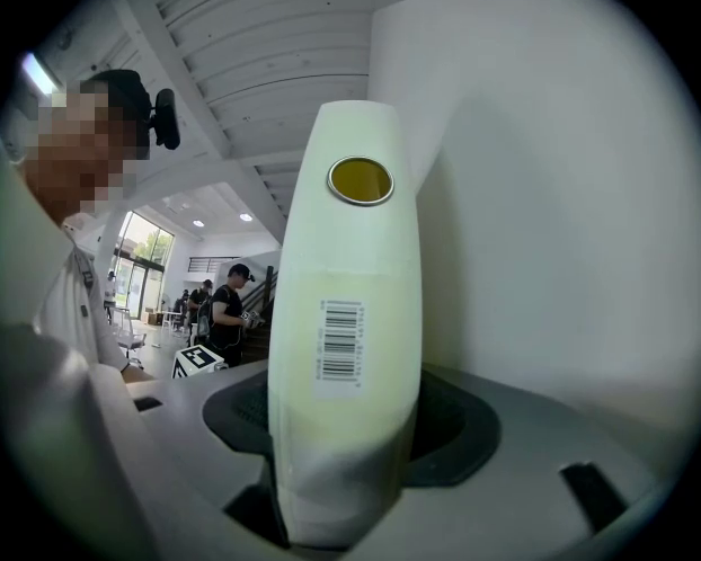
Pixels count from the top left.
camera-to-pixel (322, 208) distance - 8.1 cm
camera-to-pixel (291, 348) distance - 6.8 cm
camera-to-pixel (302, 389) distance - 6.5 cm
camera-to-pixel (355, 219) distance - 8.1 cm
